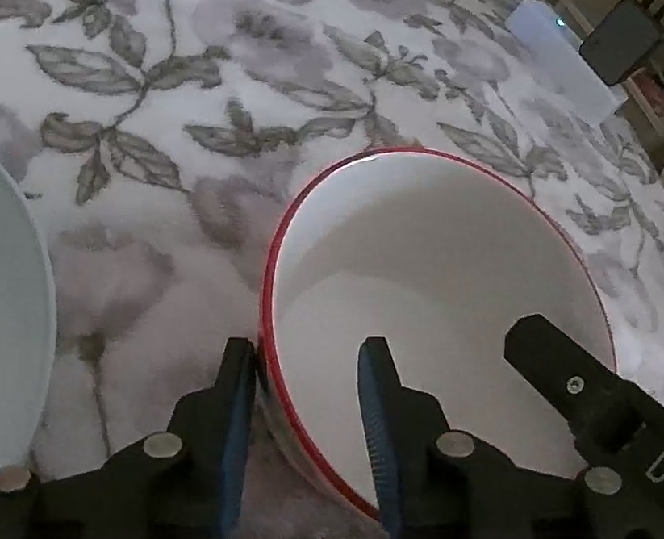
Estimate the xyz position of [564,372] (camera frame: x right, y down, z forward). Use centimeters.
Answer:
(7.0, 3.2, 13.5)

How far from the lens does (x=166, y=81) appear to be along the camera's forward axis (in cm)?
19.9

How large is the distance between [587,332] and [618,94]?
283 mm

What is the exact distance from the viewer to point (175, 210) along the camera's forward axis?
0.173 metres

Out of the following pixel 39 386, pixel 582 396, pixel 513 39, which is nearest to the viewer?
pixel 39 386

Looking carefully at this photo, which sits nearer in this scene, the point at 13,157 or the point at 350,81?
the point at 13,157

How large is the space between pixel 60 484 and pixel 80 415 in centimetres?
6.9

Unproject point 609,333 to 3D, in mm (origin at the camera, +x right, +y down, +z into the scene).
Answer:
(93, 23, 147)

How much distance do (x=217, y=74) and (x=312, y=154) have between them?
0.060m

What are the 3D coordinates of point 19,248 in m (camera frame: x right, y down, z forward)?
(-0.073, -0.004, 0.099)

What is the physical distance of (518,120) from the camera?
29.3cm

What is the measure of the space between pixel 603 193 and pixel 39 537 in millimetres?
345

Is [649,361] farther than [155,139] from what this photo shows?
Yes

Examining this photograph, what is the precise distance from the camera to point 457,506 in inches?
2.80

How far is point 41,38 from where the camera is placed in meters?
0.184

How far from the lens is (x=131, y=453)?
0.249ft

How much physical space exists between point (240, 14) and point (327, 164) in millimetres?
104

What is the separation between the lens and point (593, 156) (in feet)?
1.045

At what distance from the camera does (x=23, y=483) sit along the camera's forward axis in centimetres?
6.5

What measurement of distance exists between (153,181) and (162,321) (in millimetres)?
55

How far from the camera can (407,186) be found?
0.155 m

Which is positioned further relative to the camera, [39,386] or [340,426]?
[340,426]

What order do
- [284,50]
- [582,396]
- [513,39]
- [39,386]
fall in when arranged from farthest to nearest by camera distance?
[513,39]
[284,50]
[582,396]
[39,386]
